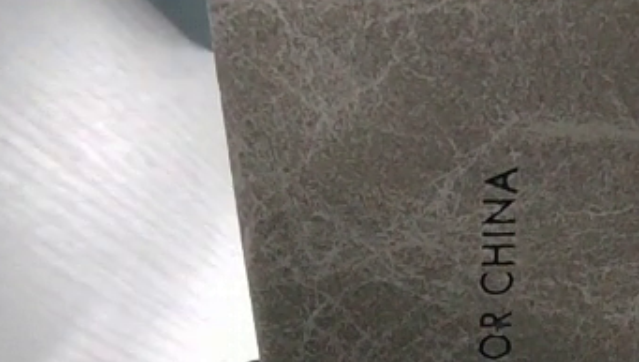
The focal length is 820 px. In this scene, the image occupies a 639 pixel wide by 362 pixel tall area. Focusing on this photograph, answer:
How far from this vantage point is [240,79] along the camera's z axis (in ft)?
0.330

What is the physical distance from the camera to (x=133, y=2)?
0.741 feet

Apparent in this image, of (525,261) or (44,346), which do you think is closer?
(525,261)

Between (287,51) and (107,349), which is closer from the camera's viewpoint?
(287,51)

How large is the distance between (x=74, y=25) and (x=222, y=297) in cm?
8.5

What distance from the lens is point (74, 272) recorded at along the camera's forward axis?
0.220 m

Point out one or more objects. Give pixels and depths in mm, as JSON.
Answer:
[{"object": "case", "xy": [484, 197], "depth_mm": 102}]

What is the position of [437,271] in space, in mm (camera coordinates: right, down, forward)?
(14, 12, 107)

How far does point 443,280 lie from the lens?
107mm

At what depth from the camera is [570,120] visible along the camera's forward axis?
98mm

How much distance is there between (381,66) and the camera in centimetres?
9.8

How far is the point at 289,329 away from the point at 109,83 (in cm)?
12.8

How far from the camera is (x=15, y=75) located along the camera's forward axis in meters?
0.208

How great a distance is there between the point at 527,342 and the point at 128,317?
0.147 meters

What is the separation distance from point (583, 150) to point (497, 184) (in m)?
0.012

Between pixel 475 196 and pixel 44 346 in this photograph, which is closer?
pixel 475 196

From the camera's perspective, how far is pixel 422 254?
106 mm

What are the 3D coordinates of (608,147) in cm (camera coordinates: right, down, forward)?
(3.5, -0.5, 9.9)
